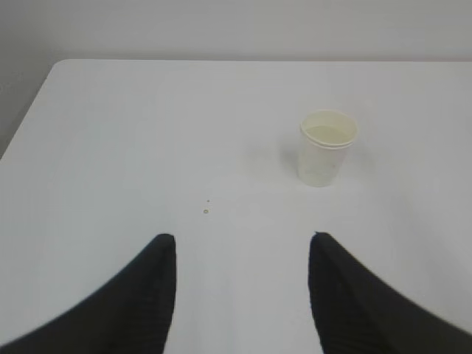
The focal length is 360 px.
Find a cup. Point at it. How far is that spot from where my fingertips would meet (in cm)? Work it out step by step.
Where the fingertips would meet: pixel (242, 260), depth ≈ 12.0 cm
Cup: pixel (328, 130), depth ≈ 50.4 cm
Forward = object depth − fingertip depth = 50.4 − 12.0 = 38.4 cm
Right of the fingertips ≈ 12.6 cm
Down from the fingertips ≈ -7.9 cm
Straight-line distance = √(forward² + right² + down²) = √(38.4² + 12.6² + (-7.9)²) = 41.2 cm
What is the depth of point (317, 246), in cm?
10.9
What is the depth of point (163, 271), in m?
0.101
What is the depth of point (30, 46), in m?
0.712
